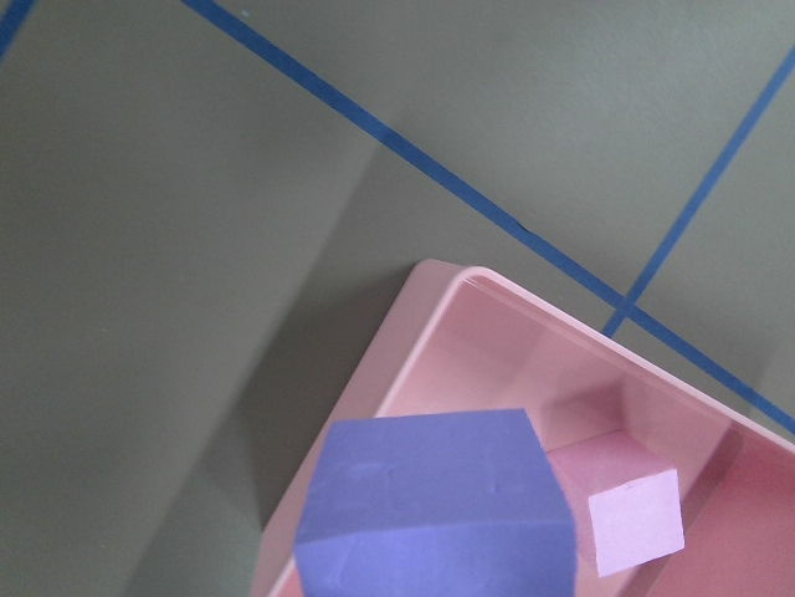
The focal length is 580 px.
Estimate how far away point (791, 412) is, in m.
0.454
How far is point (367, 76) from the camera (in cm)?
33.9
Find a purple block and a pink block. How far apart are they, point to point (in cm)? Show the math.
Purple block: pixel (429, 504), depth ≈ 12.1 cm
Pink block: pixel (619, 485), depth ≈ 36.8 cm
Offset across the image ≈ 15.4 cm
Depth offset = 36.8 - 12.1 = 24.7 cm
Total distance = √(offset across the image² + depth offset²) = √(15.4² + 24.7²) = 29.1 cm
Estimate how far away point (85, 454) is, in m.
0.359
